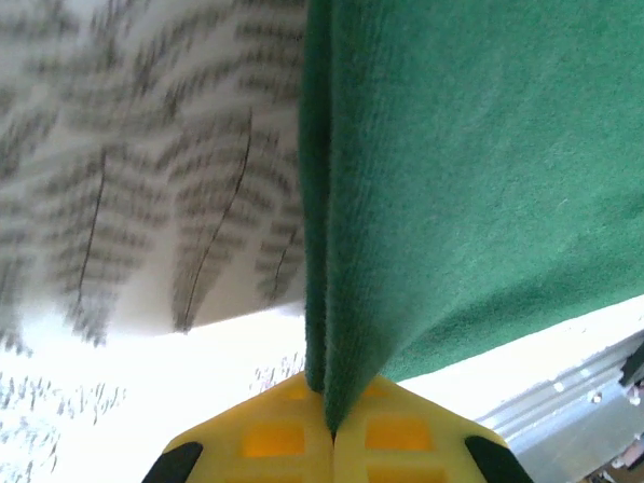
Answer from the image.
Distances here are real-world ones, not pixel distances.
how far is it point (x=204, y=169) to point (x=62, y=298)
As the crow flies, point (x=204, y=169) to point (x=62, y=298) is 36 mm.
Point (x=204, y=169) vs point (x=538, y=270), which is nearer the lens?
When point (x=204, y=169) and point (x=538, y=270) are compared by distance to the camera, the closer is point (x=204, y=169).
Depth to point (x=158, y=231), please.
The picture puts point (x=158, y=231) at a depth of 78 mm.
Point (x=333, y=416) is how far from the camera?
Along the camera's viewing axis, point (x=333, y=416) is 69 mm out.
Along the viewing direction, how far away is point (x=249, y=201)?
The range from the camera to point (x=249, y=201) is 83 mm.
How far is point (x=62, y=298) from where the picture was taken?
In camera coordinates, point (x=62, y=298) has a depth of 78 mm.
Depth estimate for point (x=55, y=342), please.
The camera depth at point (x=55, y=342) is 83 mm.
